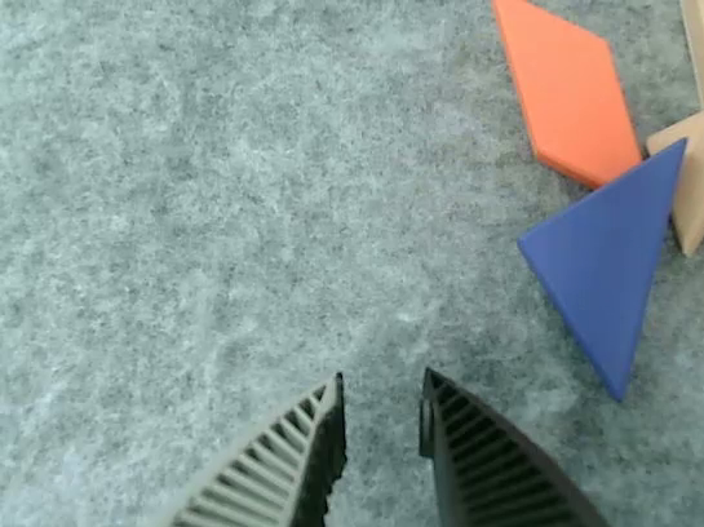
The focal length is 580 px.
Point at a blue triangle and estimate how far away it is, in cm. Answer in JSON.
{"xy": [592, 255], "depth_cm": 14.4}
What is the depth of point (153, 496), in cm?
14.8
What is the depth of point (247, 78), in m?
0.173
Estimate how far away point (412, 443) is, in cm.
14.8
